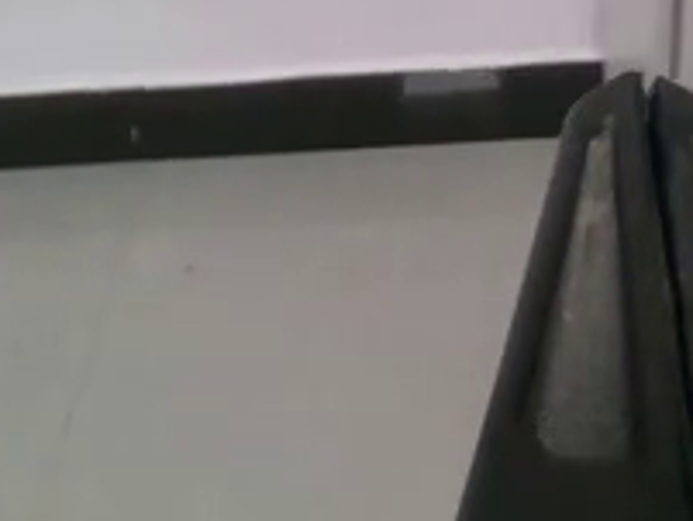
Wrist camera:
- Check whether the spot at pixel <32, 215> lies at a greater depth than the spot at pixel <277, 395>.
- Yes
- depth of the spot at pixel <87, 267>
Roughly is fine. Tell me briefly.
- 795 mm from the camera.
- How far is the spot at pixel <139, 284> from where the picture was taken? Roughly is fine. Tell me briefly.
- Roughly 779 mm.
